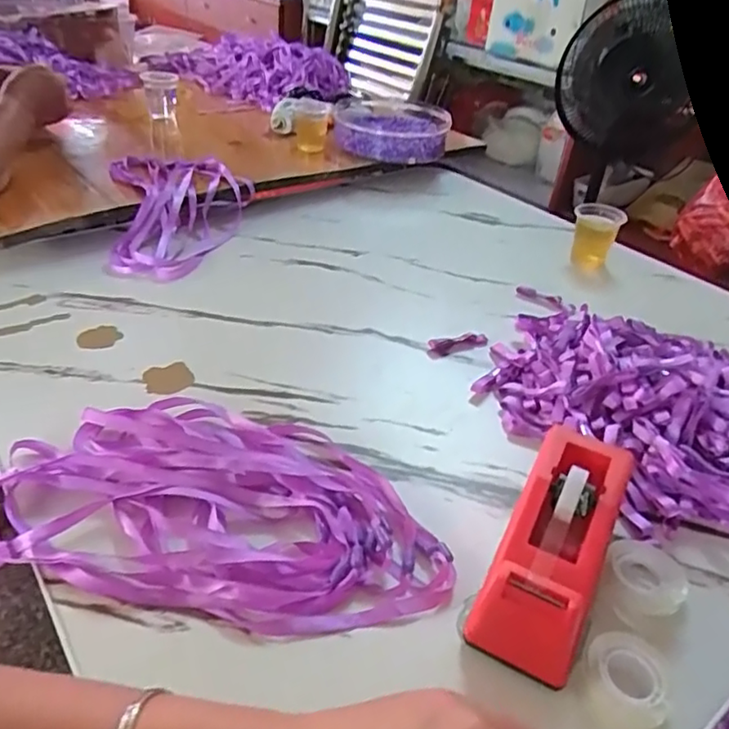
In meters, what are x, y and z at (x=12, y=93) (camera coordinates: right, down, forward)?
(-0.507, -0.391, 0.869)

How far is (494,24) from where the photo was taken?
1934mm

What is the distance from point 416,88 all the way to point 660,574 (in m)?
2.172

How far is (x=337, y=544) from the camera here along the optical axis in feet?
1.310

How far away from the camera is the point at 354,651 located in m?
0.355

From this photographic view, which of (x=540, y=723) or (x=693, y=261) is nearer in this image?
(x=540, y=723)

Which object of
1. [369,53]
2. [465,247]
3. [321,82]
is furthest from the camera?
[369,53]

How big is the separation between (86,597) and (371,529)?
0.602 ft

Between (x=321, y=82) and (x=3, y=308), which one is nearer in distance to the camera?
(x=3, y=308)

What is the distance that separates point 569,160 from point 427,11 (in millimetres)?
1222

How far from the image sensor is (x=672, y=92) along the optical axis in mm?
1501

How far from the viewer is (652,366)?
0.528 metres

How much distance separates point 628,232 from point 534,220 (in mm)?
948

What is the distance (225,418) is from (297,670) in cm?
21.5

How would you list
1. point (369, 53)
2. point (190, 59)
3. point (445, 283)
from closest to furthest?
point (445, 283), point (190, 59), point (369, 53)

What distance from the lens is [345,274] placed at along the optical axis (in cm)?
75.0

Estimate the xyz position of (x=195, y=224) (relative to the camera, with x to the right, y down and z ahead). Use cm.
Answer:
(-22.7, -18.8, 81.0)

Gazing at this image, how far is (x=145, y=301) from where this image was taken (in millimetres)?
665

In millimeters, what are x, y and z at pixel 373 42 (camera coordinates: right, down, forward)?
(35, -1297, 2425)

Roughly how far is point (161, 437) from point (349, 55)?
2353 millimetres

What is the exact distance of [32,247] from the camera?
2.465 ft

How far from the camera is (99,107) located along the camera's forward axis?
1.153m

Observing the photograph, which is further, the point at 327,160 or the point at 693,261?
the point at 693,261
